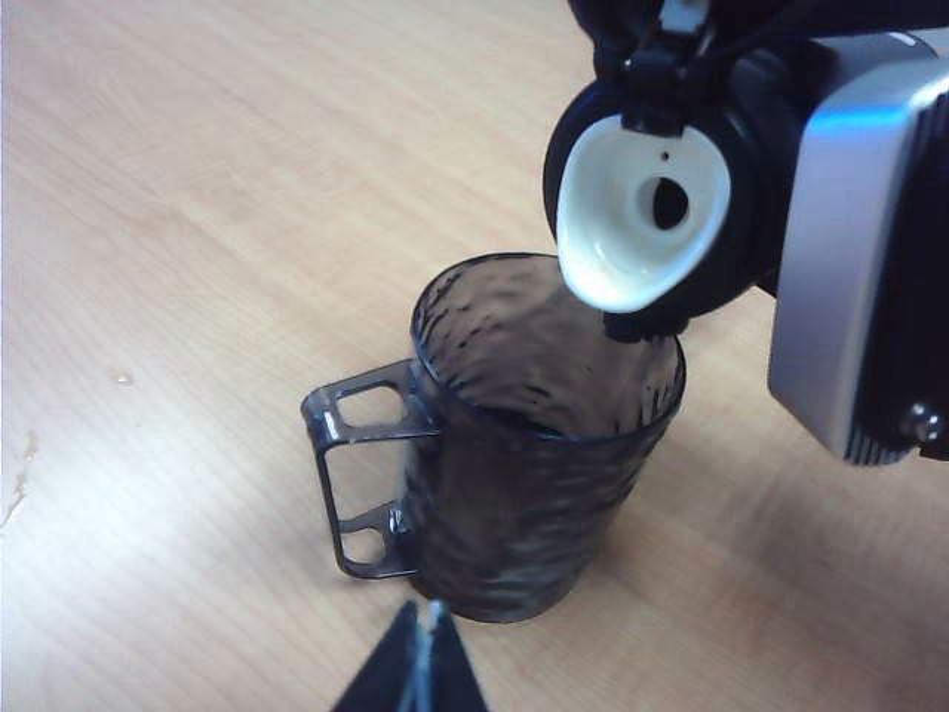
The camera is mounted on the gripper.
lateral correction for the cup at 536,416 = right
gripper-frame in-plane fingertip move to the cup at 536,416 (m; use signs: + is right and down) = [0.026, 0.061]
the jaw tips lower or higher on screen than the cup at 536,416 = lower
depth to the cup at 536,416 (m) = 0.250
